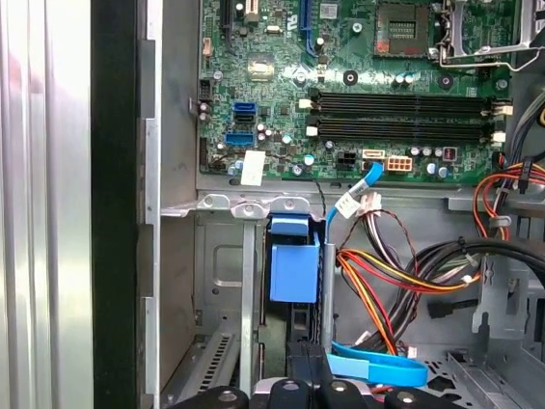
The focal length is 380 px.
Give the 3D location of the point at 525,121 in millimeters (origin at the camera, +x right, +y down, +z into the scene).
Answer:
(193, -64, 285)

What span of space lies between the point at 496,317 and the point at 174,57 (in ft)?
0.937

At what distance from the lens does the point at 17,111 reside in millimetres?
337

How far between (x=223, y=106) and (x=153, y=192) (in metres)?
0.162

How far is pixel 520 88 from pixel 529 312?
0.184 metres

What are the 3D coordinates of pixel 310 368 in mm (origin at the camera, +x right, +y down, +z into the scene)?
(14, 59, 135)

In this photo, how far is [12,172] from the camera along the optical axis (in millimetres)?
341

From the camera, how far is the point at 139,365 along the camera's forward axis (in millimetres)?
163

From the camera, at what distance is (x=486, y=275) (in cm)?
26.2

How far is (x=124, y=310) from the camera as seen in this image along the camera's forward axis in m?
0.160

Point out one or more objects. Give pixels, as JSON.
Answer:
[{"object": "loose cables", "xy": [397, 278]}, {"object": "flat blue ribbon cable", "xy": [378, 368]}]

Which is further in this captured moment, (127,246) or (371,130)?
(371,130)

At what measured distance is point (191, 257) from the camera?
0.321 meters

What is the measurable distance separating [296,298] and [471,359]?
23.4 centimetres

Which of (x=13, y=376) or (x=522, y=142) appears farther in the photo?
(x=13, y=376)

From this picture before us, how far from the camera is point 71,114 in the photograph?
1.100 feet

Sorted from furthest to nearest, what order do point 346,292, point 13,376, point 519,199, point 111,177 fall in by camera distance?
point 13,376 > point 346,292 > point 519,199 > point 111,177

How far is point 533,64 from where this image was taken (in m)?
0.286
